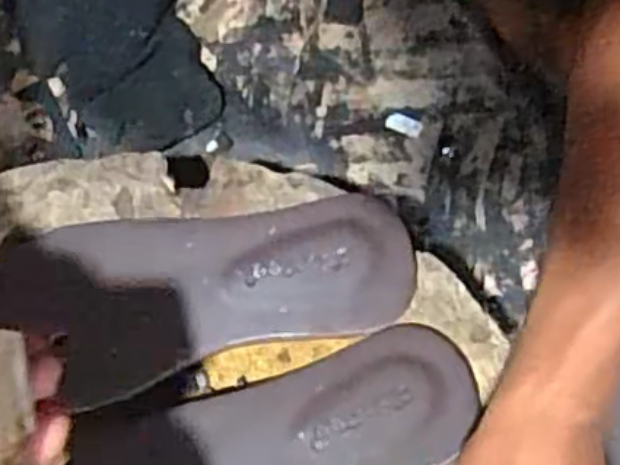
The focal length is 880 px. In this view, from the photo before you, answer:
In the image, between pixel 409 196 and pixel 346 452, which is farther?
pixel 409 196

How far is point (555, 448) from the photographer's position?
1.124 ft

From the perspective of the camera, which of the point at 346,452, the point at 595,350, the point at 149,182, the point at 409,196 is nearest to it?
the point at 595,350

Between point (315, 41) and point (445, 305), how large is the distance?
217mm

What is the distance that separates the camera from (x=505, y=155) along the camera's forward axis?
55.2cm

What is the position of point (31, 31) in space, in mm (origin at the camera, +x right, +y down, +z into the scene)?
(-184, -133, 583)

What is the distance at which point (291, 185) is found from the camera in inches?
18.43

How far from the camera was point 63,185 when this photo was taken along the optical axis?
47.6 centimetres

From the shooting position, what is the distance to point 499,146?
55.5 centimetres

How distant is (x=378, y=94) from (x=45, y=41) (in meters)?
0.221

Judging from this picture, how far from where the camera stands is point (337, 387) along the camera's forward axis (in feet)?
1.412

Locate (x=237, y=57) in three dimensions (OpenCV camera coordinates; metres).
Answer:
(-0.048, -0.115, 0.575)

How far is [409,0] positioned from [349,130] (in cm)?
10.5

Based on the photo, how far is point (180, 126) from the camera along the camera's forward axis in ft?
1.839

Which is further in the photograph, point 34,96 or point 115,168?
point 34,96

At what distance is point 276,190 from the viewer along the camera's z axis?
46.9 centimetres

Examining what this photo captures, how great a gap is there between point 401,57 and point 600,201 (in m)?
0.262

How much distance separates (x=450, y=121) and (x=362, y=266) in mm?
161

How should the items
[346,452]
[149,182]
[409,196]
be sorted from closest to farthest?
[346,452], [149,182], [409,196]

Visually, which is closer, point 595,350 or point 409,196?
point 595,350

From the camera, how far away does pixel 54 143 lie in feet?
1.865

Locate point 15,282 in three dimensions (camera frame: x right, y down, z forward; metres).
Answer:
(-0.152, 0.026, 0.458)

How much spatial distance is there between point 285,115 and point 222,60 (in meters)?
0.059
